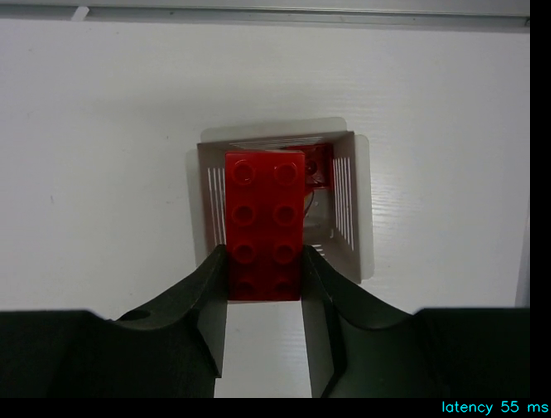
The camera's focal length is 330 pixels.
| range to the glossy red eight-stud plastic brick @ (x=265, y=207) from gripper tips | 3.0cm |
